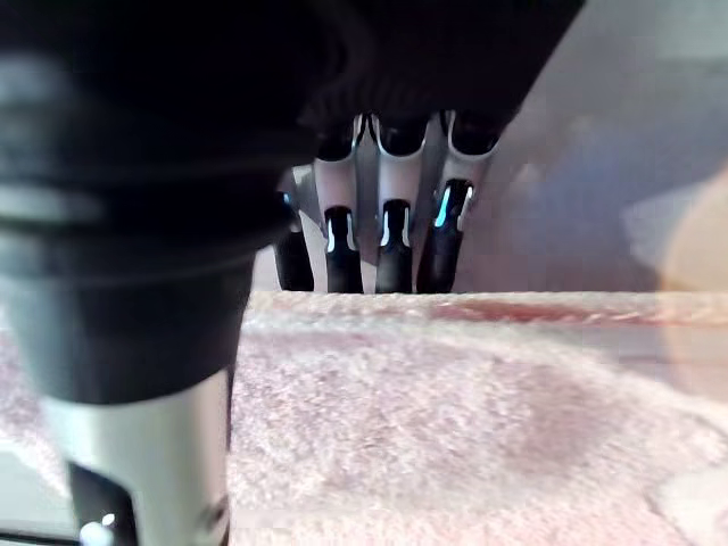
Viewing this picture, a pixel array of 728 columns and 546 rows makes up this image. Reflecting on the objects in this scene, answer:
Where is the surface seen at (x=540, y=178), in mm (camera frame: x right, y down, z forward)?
(61, -35, 112)

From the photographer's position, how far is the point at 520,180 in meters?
0.113

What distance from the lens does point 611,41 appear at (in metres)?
0.097

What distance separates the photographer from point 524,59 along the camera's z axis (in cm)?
6.6

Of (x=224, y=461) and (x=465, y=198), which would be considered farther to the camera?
(x=465, y=198)

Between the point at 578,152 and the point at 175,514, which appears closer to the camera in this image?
the point at 175,514

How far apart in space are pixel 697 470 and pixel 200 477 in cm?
15.6

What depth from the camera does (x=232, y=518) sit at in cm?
11.7

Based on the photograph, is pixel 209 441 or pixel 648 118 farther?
pixel 648 118

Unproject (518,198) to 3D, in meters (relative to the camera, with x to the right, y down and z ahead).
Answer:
(0.055, -0.029, 0.116)

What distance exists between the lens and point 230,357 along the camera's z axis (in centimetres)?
6.4

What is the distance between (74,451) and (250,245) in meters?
0.043

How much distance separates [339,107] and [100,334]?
5.5cm

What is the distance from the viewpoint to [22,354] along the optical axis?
5.8cm

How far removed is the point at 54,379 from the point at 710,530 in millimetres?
180

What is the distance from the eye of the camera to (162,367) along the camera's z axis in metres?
0.052

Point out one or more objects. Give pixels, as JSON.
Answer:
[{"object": "towel", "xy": [455, 421]}]

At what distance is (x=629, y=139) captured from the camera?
0.105 m
